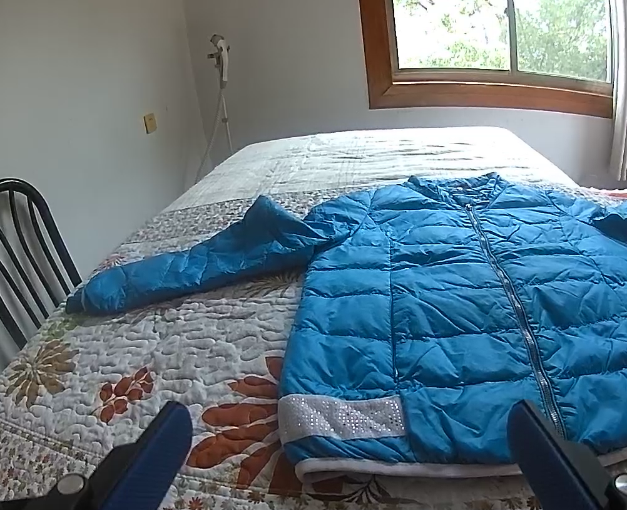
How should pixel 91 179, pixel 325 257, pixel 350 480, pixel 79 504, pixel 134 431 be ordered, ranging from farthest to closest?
pixel 91 179, pixel 325 257, pixel 134 431, pixel 350 480, pixel 79 504

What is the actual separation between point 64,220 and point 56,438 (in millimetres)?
1095

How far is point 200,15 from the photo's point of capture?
1.81 metres

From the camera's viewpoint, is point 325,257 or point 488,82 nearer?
point 325,257

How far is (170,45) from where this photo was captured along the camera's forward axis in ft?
5.74

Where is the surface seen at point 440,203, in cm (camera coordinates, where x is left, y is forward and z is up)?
(-20.8, 61.2, 8.8)

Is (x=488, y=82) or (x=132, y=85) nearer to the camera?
(x=132, y=85)

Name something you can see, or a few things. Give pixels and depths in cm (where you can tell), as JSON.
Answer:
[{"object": "silvery sequin strip", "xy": [343, 418], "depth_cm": 26.6}, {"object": "chair", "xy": [11, 258]}, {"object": "window", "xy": [493, 1]}]

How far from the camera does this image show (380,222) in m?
0.59

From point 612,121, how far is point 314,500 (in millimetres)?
2471

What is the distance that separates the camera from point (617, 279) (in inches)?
13.50

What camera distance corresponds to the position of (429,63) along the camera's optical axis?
1.93m

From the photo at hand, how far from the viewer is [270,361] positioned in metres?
0.37

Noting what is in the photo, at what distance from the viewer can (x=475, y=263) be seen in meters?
0.43

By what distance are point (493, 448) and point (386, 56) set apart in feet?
6.81

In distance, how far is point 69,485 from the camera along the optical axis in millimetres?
62

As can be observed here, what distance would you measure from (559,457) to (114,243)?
1640mm

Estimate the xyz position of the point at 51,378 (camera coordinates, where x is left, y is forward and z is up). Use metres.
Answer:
(0.356, 0.407, -0.149)
